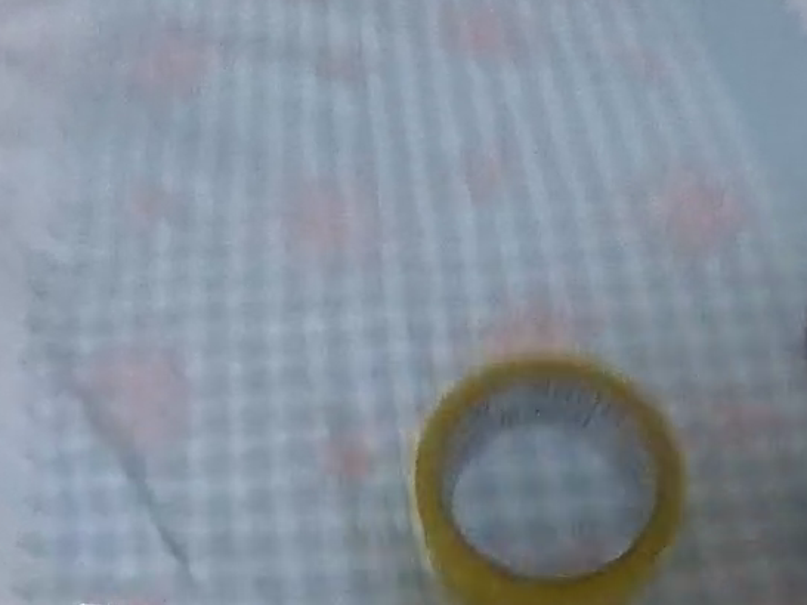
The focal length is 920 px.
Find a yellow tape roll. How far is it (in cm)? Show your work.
Position in the image: (546, 388)
Edges: (413, 495), (685, 495)
Size in the image = 685 - 413 = 272 px
Actual size ≈ 9.6 cm
Distance from the camera = focal length * actual size / size in the image = 920 * 9.6 / 272 = 32.5 cm
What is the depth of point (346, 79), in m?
0.46
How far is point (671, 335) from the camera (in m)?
0.39
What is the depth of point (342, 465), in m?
0.35
